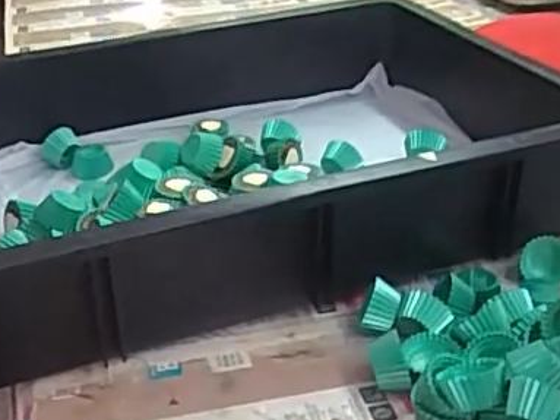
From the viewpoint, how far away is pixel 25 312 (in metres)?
0.422

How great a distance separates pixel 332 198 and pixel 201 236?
7.4 centimetres

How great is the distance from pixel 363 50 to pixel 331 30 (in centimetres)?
3.6

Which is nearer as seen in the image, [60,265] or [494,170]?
[60,265]

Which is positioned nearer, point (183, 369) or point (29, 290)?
point (29, 290)

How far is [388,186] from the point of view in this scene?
467 mm

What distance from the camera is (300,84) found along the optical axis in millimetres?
759

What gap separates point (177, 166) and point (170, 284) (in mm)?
164

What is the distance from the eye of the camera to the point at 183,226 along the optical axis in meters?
0.424

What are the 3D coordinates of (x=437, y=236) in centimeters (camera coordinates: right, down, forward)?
(9.7, 1.6, 52.3)

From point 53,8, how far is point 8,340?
2.785ft

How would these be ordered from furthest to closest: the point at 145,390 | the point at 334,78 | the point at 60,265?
the point at 334,78, the point at 145,390, the point at 60,265

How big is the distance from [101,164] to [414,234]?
27.5 centimetres

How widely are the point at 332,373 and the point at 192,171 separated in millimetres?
196

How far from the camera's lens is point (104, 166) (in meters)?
0.667

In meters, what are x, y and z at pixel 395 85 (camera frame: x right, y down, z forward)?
(0.107, -0.116, 0.781)

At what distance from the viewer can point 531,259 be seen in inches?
21.36

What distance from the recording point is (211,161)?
23.62 inches

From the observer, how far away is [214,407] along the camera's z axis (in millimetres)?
450

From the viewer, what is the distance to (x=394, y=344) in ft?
1.516

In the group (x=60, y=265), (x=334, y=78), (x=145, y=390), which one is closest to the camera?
(x=60, y=265)

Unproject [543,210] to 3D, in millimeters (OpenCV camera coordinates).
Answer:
(171, 0, 557)
